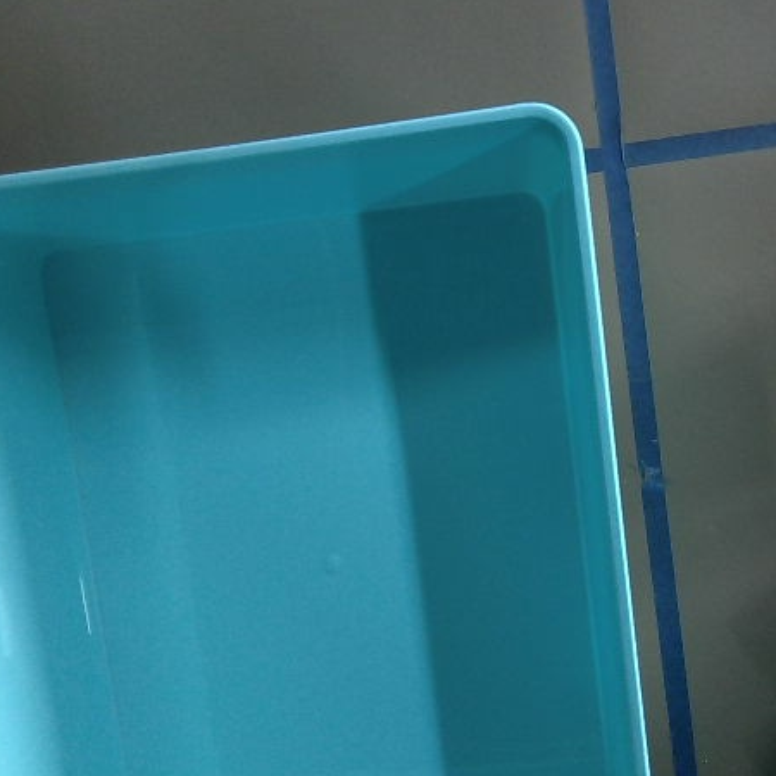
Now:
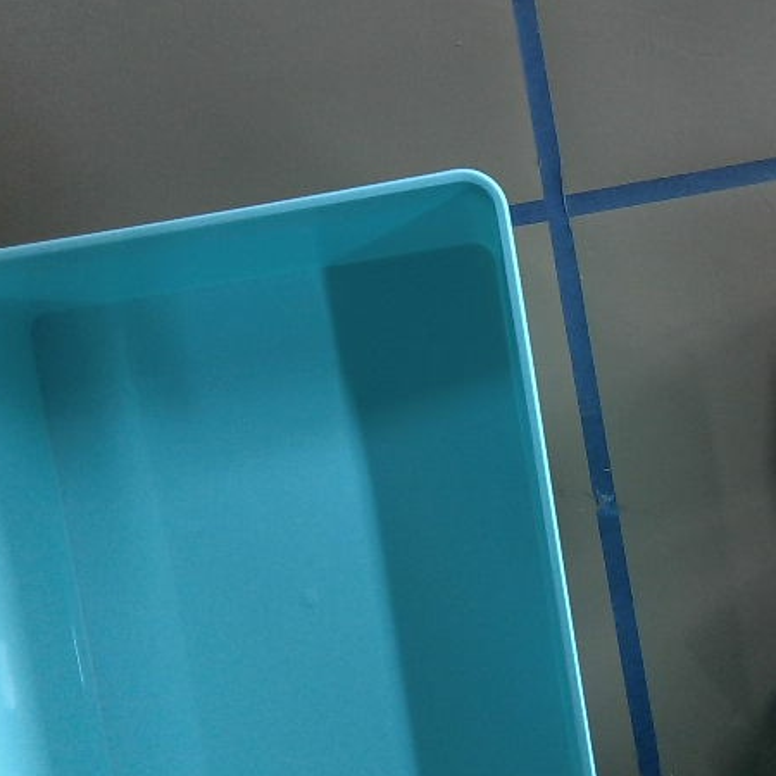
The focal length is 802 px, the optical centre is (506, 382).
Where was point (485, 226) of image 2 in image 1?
[546, 173]
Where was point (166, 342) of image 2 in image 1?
[186, 286]
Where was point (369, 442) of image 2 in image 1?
[402, 402]
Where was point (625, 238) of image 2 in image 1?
[686, 193]
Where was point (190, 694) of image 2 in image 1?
[203, 660]
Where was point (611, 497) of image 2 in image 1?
[657, 470]
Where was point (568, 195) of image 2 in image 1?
[626, 144]
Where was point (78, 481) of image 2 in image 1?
[88, 433]
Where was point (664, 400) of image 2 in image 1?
[719, 370]
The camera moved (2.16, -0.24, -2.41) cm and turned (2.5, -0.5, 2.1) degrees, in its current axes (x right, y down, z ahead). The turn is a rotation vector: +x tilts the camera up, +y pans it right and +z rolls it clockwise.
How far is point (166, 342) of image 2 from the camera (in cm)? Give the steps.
In image 1: (186, 286)
Lens distortion: small
Without the rotation = (186, 286) rotated by (-2.5, 0.5, -2.1) degrees = (193, 333)
Disparity in x = 193 - 166 = 27 px
Pixels from centre = 193 - 506 = -313 px
Depth = (focal length * move right - pixels from centre * move ahead) / disparity = (802 * 2.16 - (-313) * (-2.41)) / 27 = (1732.32 - 754.33) / 27 = 977.99 / 27 = 36.2 cm
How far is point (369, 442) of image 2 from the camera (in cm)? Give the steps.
In image 1: (402, 402)
Lens distortion: small
Without the rotation = (402, 402) rotated by (-2.5, 0.5, -2.1) degrees = (410, 441)
Disparity in x = 410 - 369 = 41 px
Pixels from centre = 410 - 506 = -96 px
Depth = (focal length * move right - pixels from centre * move ahead) / disparity = (802 * 2.16 - (-96) * (-2.41)) / 41 = (1732.32 - 231.36) / 41 = 1500.96 / 41 = 36.6 cm
